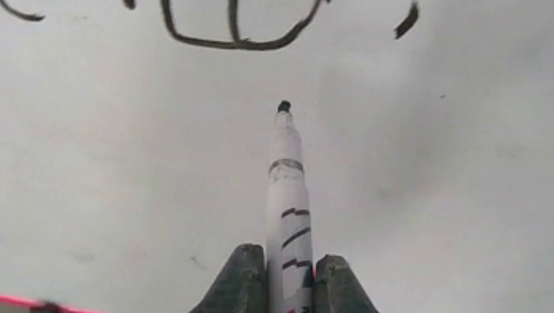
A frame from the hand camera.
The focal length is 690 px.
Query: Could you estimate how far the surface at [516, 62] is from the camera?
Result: Its depth is about 19.9 cm.
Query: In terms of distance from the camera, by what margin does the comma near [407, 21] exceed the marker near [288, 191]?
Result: Close to 4.4 cm.
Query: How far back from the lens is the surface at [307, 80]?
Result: 22.0 cm or so.
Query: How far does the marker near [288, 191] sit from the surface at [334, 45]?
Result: About 7.0 cm apart.
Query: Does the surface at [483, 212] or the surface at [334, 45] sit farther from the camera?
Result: The surface at [483, 212] sits farther back.
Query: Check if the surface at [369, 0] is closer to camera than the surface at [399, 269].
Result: Yes.
